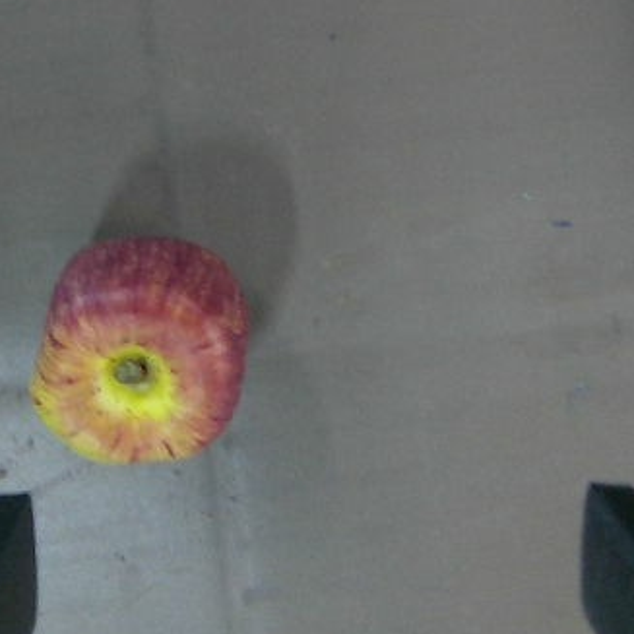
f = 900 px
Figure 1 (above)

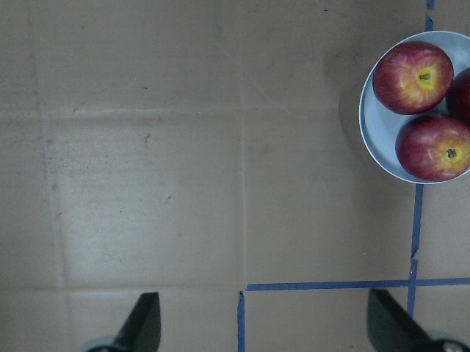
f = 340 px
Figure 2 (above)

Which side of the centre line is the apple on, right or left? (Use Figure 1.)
Left

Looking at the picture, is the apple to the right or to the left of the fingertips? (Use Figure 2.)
Right

